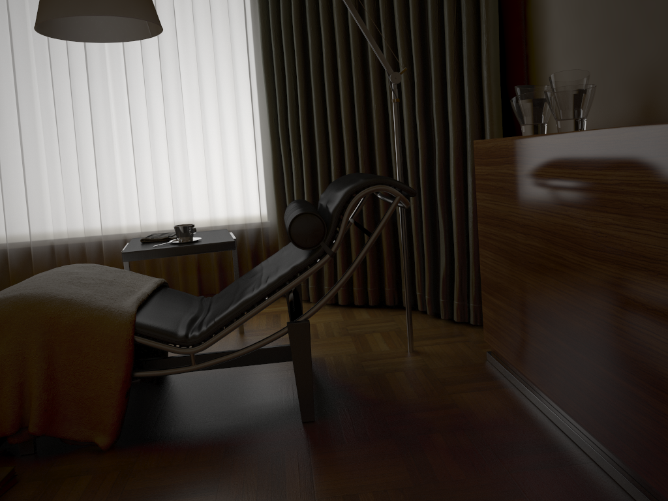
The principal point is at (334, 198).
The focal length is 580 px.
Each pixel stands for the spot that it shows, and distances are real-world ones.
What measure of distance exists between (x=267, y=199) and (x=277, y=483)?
7.48 feet

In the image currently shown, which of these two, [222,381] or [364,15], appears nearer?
[222,381]

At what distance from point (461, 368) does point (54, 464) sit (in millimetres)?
1465

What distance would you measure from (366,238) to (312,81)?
0.94 m

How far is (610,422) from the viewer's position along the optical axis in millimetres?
1448

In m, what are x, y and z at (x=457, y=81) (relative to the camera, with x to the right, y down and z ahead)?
(0.59, -0.56, 2.76)

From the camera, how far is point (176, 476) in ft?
5.39

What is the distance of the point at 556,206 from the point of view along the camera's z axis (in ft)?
5.40

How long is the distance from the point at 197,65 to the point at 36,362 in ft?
7.32

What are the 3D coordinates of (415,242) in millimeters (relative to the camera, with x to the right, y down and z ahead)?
(430, 231, 3047)

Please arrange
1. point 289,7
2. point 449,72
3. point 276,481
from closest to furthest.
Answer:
point 276,481, point 449,72, point 289,7

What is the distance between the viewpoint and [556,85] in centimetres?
181

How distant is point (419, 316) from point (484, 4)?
1.58 meters

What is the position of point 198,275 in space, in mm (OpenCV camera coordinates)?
(-865, 492, 3680)

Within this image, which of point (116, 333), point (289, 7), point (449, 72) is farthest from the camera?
point (289, 7)

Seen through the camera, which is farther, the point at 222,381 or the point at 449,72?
the point at 449,72

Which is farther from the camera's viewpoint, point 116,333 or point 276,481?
point 116,333

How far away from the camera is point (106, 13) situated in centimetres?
198

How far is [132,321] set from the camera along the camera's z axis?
1867mm

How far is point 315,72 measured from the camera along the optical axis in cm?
327

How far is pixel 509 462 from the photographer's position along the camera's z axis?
1594 mm

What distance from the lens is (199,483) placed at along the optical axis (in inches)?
62.9

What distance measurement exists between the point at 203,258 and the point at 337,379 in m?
1.71
